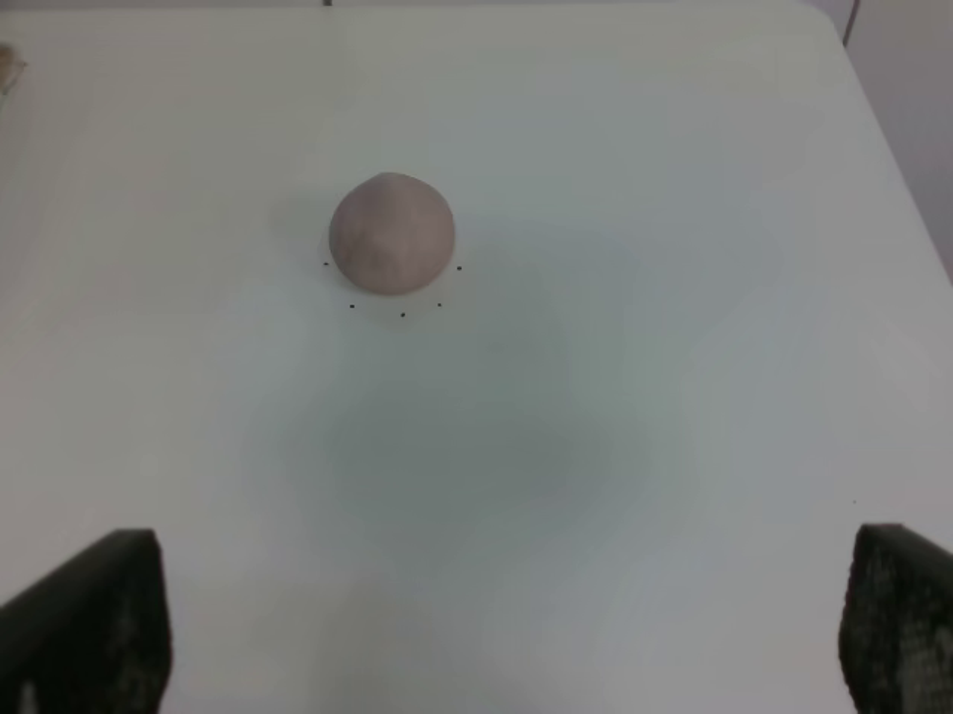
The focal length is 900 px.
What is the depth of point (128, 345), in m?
0.480
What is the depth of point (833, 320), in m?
0.504
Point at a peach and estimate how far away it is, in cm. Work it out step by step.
Position in the image: (390, 232)
Edge pixels: (329, 234), (454, 234)
Size in the image = 454 - 329 = 125 px
True size: about 6.8 cm
Distance = focal length * true size / size in the image = 900 * 6.8 / 125 = 49.0 cm
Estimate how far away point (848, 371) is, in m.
0.482
